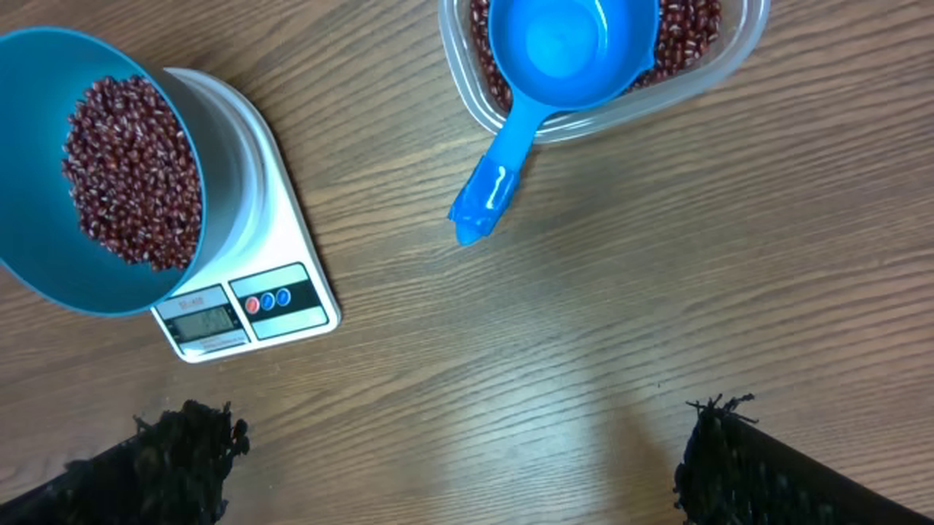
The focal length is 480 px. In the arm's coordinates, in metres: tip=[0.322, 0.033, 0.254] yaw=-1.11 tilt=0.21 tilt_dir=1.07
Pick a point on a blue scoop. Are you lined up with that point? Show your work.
Blue scoop: pixel (572, 44)
Going straight down, the gripper lands at: (508, 218)
Error right in the image ≈ 0.034 m
Error up in the image ≈ 0.108 m
Image right, in the arm's axes = (cos(yaw), sin(yaw)) = (cos(-1.11), sin(-1.11)) = (0.445, -0.896)
Image up, in the arm's axes = (-sin(yaw), cos(yaw)) = (0.896, 0.445)
Move = error right · image right + error up · image up = 0.034 · (0.445, -0.896) + 0.108 · (0.896, 0.445) = (0.112, 0.018) m
Target = tip + move = (0.322, 0.033) + (0.112, 0.018) = (0.434, 0.051) m
Distance to move = √(0.112² + 0.018²) = 0.113 m
Lined up (within 0.02 m)? 0.113 ≥ 0.02, so no
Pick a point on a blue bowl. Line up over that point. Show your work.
Blue bowl: pixel (56, 59)
Going straight down, the gripper lands at: (508, 218)
Error right in the image ≈ -0.272 m
Error up in the image ≈ 0.103 m
Image right, in the arm's axes = (cos(yaw), sin(yaw)) = (cos(-1.11), sin(-1.11)) = (0.445, -0.896)
Image up, in the arm's axes = (-sin(yaw), cos(yaw)) = (0.896, 0.445)
Move = error right · image right + error up · image up = -0.272 · (0.445, -0.896) + 0.103 · (0.896, 0.445) = (-0.029, 0.290) m
Target = tip + move = (0.322, 0.033) + (-0.029, 0.290) = (0.293, 0.323) m
Distance to move = √((-0.029)² + 0.290²) = 0.291 m
Already lined up (within 0.02 m)? 0.291 ≥ 0.02, so no
